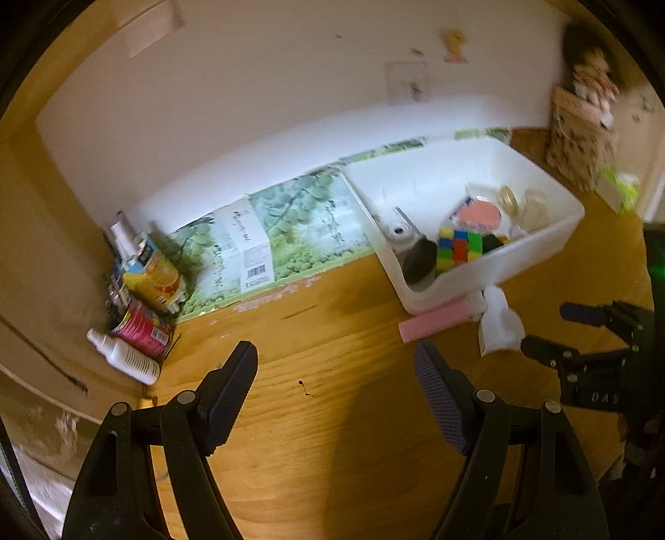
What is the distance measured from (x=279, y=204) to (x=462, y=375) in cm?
36.6

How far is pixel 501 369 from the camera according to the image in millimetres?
220

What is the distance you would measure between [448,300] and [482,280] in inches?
1.87

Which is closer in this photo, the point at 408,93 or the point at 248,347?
the point at 248,347

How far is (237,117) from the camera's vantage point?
0.880 ft

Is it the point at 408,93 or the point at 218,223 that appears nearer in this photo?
the point at 408,93

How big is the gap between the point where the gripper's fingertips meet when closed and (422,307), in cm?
15.7

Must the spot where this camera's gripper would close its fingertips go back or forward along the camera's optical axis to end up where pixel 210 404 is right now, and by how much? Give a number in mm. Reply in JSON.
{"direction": "back", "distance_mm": 62}

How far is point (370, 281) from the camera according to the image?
0.33 meters

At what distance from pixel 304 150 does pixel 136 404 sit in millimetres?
462

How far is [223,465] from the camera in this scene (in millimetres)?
216

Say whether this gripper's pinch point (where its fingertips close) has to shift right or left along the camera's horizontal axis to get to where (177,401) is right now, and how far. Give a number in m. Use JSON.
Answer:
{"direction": "left", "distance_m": 0.052}

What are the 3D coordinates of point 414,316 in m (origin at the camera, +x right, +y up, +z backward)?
(0.095, -0.045, -0.286)

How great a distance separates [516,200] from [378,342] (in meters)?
0.36

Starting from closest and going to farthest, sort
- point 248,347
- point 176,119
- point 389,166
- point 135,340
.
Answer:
point 248,347 < point 176,119 < point 135,340 < point 389,166

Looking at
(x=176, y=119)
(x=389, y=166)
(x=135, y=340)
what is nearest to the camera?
(x=176, y=119)

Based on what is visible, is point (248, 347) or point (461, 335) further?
point (461, 335)

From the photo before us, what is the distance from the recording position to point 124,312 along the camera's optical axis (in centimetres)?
26.4

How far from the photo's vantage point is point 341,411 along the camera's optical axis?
24.0 cm

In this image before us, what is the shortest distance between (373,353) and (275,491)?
0.19 meters

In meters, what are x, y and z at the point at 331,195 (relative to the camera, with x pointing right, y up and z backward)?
(-0.003, 0.133, -0.399)

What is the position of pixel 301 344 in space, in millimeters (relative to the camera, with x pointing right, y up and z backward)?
(-38, -81, -299)

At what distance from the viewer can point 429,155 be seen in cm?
37.2

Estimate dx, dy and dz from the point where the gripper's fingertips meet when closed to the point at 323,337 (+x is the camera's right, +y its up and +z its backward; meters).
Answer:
(-0.012, -0.037, -0.168)

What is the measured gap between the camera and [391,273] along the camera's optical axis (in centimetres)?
28.7

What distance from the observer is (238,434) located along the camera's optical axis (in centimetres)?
24.0

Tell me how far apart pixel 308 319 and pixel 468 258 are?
206mm
